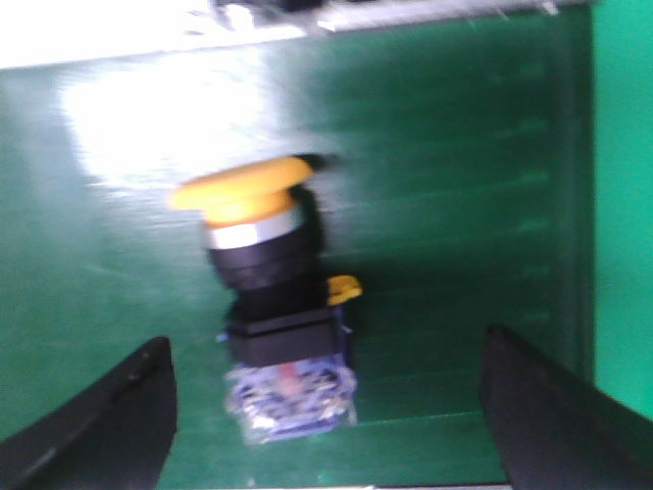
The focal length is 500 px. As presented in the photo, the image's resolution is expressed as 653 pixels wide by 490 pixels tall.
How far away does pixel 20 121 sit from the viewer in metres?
0.158

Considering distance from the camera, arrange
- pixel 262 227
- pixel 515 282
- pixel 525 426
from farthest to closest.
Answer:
1. pixel 515 282
2. pixel 262 227
3. pixel 525 426

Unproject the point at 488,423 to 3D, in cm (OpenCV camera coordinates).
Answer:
(3.7, 4.2, 11.3)

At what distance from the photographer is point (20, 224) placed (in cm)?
16.5

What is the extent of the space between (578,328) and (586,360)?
0.042 feet

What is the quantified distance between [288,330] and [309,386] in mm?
28

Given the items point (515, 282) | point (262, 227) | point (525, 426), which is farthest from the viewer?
point (515, 282)

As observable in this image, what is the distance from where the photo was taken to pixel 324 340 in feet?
0.481

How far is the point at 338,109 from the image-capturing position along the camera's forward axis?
6.06 inches

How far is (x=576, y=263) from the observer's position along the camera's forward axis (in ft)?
0.542

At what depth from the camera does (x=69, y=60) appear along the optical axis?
0.155 meters

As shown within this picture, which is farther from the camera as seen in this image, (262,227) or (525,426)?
(262,227)

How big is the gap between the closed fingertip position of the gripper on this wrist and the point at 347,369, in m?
0.050

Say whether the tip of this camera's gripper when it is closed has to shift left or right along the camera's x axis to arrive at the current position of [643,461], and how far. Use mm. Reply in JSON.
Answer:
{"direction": "right", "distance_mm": 38}

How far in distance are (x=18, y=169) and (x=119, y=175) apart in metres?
0.032

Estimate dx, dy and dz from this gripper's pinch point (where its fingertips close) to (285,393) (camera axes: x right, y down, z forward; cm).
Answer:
(-1.5, 2.0, 4.6)

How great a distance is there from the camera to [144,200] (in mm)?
162

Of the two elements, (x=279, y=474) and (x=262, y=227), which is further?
(x=279, y=474)

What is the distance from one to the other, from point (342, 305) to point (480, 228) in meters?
0.052

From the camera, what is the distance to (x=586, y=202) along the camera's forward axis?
161mm

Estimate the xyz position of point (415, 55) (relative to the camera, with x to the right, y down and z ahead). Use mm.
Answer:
(27, -52, 149)

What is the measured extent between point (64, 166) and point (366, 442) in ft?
0.452

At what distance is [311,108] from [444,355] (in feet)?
0.309

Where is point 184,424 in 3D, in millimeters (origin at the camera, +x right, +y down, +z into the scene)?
(-49, 68, 179)

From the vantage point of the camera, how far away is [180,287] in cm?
16.8

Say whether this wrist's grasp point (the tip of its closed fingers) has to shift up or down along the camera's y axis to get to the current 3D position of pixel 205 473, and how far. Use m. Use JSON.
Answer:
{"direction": "down", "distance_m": 0.055}

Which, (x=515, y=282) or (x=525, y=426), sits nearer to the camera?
(x=525, y=426)
